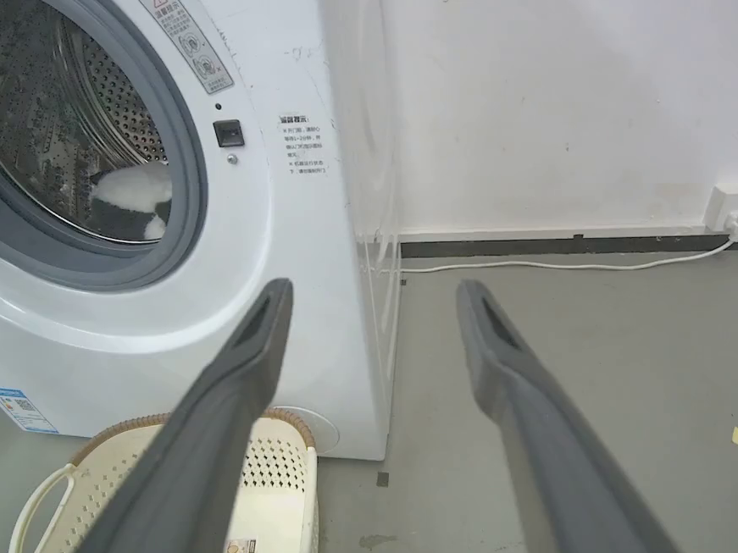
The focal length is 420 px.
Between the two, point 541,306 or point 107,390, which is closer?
point 107,390

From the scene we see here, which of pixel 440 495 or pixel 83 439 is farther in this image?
pixel 83 439

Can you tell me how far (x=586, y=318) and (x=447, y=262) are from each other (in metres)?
0.315

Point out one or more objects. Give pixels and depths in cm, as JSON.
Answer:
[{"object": "plush laundry", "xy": [132, 187], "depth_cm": 60.2}, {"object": "gasket", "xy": [187, 178], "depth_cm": 37.1}]

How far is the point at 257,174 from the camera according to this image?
1.174 feet

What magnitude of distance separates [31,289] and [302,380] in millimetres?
350

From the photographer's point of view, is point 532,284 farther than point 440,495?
Yes

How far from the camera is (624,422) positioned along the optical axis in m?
0.613

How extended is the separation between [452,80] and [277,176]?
55.5cm

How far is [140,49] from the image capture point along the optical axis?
0.309 m

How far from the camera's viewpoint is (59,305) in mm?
496

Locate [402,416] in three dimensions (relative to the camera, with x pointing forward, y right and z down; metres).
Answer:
(0.662, 0.052, 0.221)

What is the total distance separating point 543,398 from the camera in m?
0.076

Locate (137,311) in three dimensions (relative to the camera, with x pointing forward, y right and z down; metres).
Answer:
(0.482, -0.273, 0.040)

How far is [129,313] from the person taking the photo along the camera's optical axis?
485mm

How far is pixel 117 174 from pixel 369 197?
423 mm

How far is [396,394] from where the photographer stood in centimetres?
69.9

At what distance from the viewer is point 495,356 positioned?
88mm
